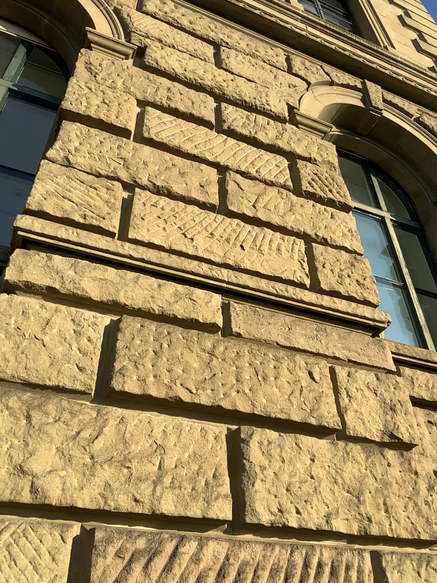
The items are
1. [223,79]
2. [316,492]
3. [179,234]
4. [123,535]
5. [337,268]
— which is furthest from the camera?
[223,79]

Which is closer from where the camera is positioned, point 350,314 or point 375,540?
point 375,540

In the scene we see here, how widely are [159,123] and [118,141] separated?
463mm

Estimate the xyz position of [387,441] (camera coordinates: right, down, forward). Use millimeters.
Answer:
(943, 869, 2701)

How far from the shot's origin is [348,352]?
3.02 meters

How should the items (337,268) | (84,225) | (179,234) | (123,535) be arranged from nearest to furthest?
1. (123,535)
2. (84,225)
3. (179,234)
4. (337,268)

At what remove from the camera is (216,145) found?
383cm

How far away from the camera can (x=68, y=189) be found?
2.86 metres

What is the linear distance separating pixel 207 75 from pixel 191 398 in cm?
328

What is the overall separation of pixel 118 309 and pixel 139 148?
141cm

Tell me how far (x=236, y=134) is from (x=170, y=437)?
8.90 ft

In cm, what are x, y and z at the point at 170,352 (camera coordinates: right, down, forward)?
(-24, 34, 244)

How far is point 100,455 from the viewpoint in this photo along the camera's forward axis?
1.98m

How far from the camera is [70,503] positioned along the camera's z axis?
6.11 ft

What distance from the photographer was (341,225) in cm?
376

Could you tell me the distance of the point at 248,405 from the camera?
2.46m

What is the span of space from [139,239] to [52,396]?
113 cm

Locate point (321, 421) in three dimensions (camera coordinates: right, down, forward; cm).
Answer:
(55, 72, 259)

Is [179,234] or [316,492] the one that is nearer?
[316,492]

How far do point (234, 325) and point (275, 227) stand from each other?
3.13 ft

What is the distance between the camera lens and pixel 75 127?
3.29 meters

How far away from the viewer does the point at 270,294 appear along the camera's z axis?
3049 mm

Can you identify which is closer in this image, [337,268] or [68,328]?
[68,328]
